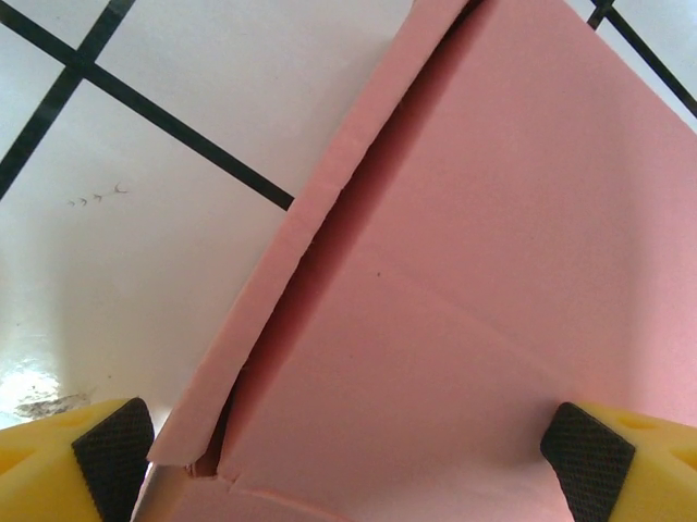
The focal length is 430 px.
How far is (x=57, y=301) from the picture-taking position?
9.8 centimetres

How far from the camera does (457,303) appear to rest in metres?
0.096

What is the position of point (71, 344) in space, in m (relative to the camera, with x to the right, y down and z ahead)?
(-0.064, 0.019, 0.100)

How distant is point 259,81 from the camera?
0.103m

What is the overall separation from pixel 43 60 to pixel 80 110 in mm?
12

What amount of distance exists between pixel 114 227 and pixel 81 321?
0.077 feet

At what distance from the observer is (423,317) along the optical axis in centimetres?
9.4

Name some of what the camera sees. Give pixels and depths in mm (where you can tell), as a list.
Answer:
- raised side wall (293, 261)
- pink paper box (491, 272): 98 mm

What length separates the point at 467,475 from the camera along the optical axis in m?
0.104

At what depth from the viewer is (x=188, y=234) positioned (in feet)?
0.339

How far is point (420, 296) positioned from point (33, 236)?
87mm

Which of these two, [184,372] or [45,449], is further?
[184,372]

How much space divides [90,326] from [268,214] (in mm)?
49

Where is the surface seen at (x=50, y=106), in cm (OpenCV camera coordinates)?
(-6.4, -3.4, 9.2)

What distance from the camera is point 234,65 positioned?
0.331 feet

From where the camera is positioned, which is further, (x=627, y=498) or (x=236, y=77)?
(x=236, y=77)

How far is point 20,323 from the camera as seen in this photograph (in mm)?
96
